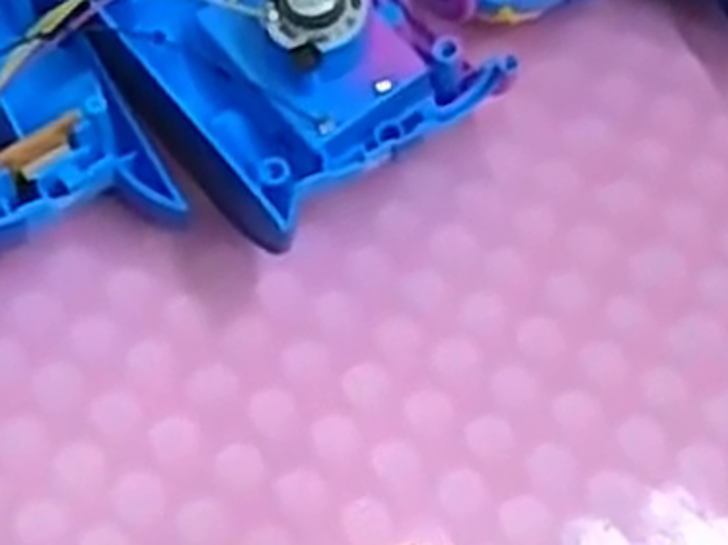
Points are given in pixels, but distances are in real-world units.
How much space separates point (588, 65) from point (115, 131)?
0.14 meters

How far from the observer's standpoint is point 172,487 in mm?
341

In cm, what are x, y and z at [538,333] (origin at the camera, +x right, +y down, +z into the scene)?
(4.4, 1.6, 36.8)

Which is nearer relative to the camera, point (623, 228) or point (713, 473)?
point (713, 473)

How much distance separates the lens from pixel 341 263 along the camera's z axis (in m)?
0.38

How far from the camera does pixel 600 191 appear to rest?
0.39 metres

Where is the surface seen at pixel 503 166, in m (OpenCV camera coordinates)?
(0.038, -0.029, 0.395)

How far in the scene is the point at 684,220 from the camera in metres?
0.39

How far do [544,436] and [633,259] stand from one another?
0.192 ft

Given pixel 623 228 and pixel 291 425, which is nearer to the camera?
pixel 291 425

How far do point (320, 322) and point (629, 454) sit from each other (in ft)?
0.27

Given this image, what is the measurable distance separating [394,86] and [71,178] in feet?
0.28

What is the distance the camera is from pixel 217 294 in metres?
0.37

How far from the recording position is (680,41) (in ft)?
1.39

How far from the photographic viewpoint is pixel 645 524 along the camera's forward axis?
1.115 ft

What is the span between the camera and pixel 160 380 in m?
0.35

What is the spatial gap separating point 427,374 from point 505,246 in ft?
0.14

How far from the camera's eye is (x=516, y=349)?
1.195 feet

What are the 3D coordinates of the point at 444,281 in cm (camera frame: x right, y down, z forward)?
(2.1, 0.2, 37.5)

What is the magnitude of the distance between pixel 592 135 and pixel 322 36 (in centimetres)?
8.6
